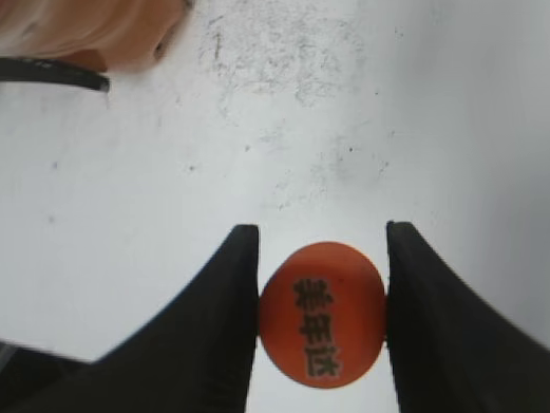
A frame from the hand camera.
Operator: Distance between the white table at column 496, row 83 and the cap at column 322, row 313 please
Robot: That's roughly 0.156 metres.
